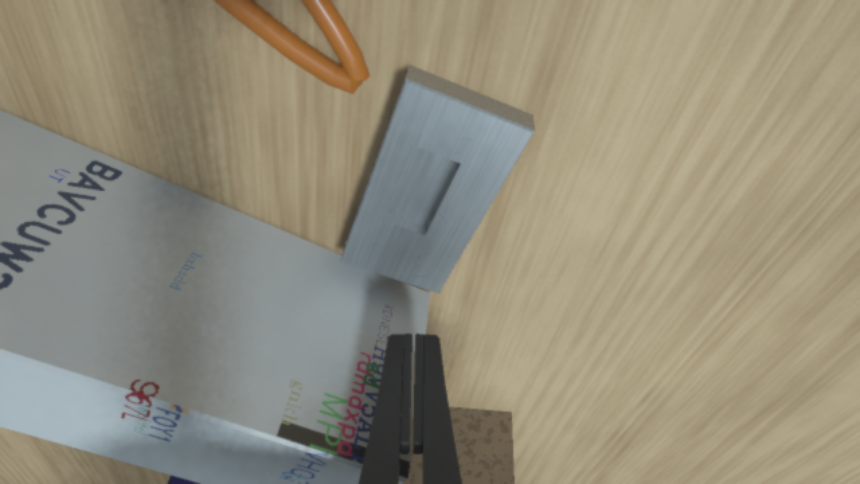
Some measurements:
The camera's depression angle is 49 deg.
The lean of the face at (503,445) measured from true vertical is 0 deg.
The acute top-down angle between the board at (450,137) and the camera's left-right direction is 69 deg.
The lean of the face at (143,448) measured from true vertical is 90 deg.
